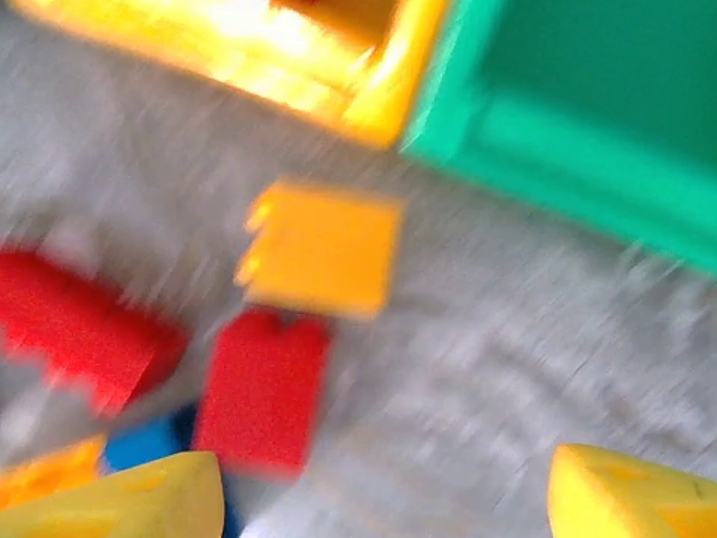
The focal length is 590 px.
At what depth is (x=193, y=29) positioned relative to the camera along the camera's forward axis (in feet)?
0.525

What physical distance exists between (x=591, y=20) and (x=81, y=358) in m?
0.192

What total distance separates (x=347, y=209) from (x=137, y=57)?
9.9cm

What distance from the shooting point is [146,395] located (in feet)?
0.669

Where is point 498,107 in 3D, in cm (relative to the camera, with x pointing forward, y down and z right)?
(15.1, -4.2, 3.6)

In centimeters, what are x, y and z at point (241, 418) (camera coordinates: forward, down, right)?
(16.9, 4.3, -3.3)

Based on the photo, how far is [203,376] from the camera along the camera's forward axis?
0.664ft

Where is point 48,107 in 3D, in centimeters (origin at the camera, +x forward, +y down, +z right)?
(20.5, -5.6, -10.7)

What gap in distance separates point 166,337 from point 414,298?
0.081m

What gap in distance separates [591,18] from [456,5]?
0.084 metres

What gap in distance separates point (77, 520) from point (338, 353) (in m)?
0.130

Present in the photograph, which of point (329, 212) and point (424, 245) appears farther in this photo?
point (424, 245)

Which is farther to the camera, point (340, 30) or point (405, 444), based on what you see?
point (405, 444)

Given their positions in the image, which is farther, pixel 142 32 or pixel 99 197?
pixel 99 197

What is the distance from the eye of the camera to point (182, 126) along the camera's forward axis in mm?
202

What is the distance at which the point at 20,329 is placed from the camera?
17.3 cm

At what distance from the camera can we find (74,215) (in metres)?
0.205

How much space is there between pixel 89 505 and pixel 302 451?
9.9cm

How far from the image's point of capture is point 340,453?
0.656 feet

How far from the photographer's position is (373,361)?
0.199m

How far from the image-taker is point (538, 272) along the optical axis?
0.196 m
